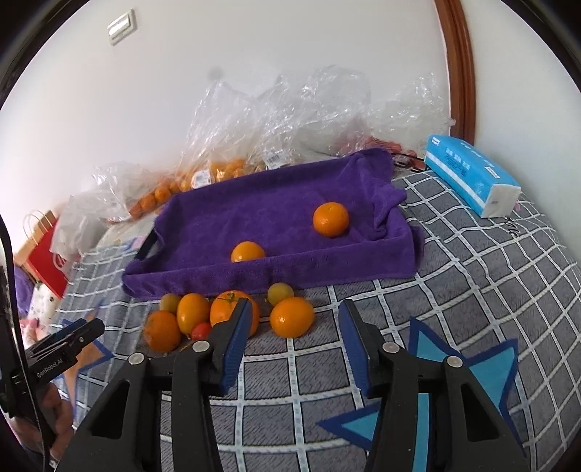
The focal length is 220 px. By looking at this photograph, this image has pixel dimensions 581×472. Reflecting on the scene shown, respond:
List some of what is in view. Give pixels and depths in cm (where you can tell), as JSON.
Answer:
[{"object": "purple tray", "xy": [327, 269], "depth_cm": 19.2}, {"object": "checked cover", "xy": [472, 291], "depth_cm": 14.6}, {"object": "bigger orange", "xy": [232, 312]}]

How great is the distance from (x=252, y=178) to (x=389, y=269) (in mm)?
257

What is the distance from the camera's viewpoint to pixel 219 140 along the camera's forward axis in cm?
39.8

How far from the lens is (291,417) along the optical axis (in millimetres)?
119

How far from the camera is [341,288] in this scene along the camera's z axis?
198 millimetres

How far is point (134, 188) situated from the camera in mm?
355

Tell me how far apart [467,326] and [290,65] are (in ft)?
1.712

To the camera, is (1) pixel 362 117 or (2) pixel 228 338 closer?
(2) pixel 228 338

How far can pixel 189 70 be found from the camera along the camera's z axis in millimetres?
337

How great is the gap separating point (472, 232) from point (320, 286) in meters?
0.187

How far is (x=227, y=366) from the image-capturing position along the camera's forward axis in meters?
0.068

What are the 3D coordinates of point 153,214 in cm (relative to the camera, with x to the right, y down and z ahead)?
(-30.5, -7.2, 40.9)

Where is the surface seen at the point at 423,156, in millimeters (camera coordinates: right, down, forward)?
(251, -178, 359)

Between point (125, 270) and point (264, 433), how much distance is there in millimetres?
238

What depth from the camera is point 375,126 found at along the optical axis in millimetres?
382

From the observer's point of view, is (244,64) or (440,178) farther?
(244,64)

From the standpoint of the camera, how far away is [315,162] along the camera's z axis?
0.334m

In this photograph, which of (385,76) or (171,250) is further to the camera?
(385,76)
